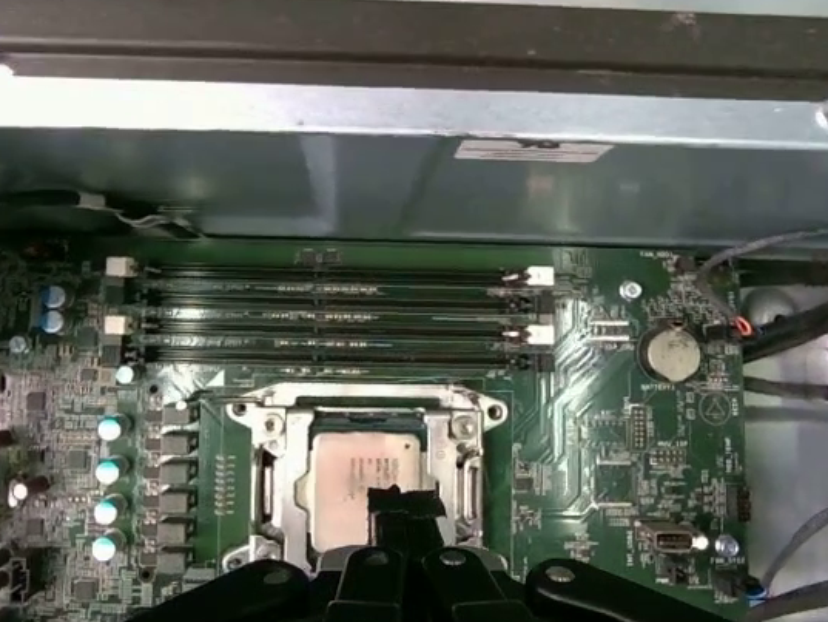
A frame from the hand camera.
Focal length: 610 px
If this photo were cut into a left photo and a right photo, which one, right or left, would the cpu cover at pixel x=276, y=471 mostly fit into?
left
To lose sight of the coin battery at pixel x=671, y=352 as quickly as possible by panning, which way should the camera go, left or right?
left
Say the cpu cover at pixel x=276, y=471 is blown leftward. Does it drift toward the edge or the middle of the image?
the edge
